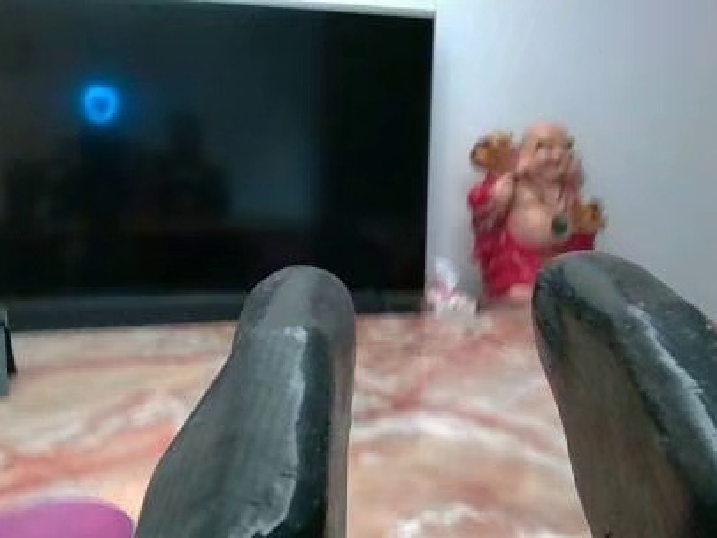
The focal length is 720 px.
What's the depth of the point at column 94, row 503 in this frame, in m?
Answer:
0.287
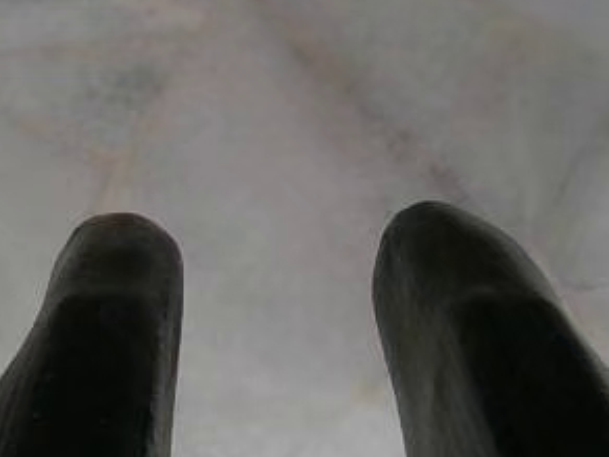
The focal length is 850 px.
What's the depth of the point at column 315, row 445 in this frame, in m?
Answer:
0.658
